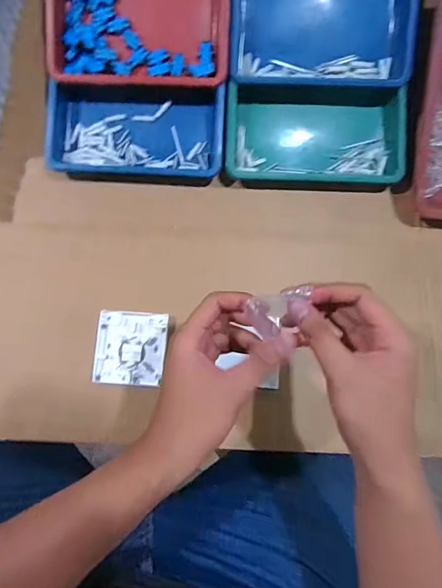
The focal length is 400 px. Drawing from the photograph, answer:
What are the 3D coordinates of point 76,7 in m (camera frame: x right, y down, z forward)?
(-0.195, -0.388, 0.484)

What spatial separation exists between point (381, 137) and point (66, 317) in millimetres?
508

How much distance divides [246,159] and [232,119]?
0.06m

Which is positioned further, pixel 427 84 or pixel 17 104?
pixel 17 104

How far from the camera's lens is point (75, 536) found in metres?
0.32

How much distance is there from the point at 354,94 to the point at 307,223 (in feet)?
0.64

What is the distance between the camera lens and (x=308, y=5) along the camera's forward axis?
52.3 cm

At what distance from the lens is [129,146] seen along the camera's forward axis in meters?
0.54

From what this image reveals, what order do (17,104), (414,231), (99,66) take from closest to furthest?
(99,66)
(414,231)
(17,104)

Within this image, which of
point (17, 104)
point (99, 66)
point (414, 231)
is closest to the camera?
point (99, 66)

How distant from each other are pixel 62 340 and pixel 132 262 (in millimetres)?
148

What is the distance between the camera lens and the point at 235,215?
0.63 metres

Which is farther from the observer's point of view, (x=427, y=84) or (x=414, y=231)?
(x=414, y=231)

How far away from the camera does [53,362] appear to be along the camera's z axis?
536 millimetres

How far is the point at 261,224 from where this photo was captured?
25.10 inches

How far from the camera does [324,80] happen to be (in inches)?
20.75

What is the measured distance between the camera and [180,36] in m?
0.51

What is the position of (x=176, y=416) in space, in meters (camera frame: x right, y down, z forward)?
(-0.036, 0.092, 0.326)

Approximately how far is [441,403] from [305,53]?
494 mm

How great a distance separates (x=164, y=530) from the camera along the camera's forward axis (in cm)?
46.4

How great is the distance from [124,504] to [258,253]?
41.4 cm

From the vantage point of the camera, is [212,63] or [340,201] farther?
[340,201]

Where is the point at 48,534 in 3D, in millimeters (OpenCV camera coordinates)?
(-131, 178, 322)
